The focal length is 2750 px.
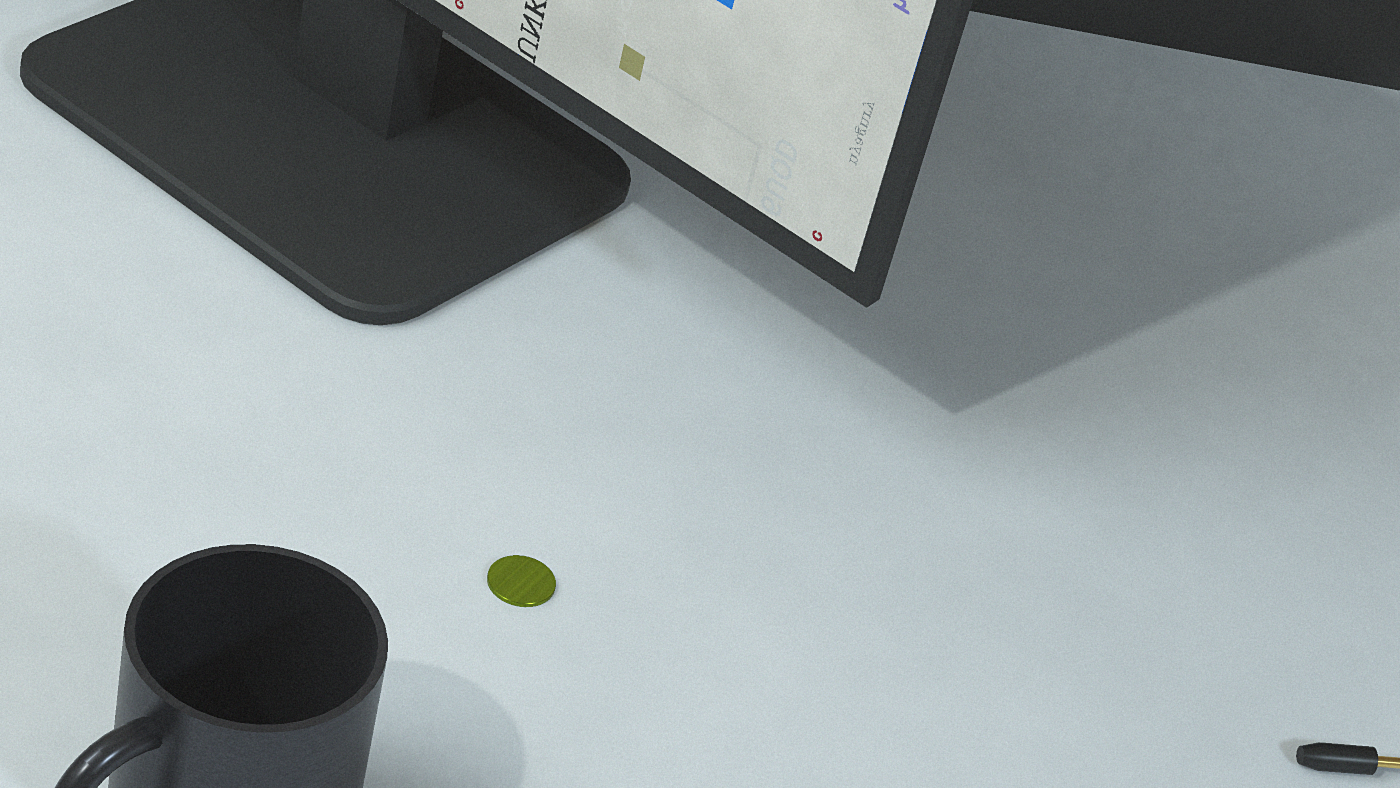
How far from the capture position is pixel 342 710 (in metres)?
0.79

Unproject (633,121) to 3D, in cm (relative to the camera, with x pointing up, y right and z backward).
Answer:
(10.2, -2.5, -102.9)

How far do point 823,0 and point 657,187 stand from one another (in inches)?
9.28

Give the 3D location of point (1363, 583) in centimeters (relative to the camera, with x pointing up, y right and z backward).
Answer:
(-7.3, 25.7, -106.4)

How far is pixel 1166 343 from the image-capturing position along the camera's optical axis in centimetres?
115.9

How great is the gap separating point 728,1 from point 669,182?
8.15 inches

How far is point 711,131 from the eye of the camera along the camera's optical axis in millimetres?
1006

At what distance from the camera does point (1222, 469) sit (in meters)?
1.10

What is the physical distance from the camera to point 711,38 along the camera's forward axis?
3.240ft

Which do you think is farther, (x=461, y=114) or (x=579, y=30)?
(x=461, y=114)

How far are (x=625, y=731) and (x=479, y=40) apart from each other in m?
0.29

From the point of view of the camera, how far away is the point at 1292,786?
0.97 m

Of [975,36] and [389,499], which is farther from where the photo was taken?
[975,36]

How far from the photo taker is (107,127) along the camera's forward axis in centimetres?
110.7

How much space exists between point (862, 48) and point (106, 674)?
33.0cm

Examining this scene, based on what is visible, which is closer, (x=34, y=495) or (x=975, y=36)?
(x=34, y=495)

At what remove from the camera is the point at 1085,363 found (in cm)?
113.7

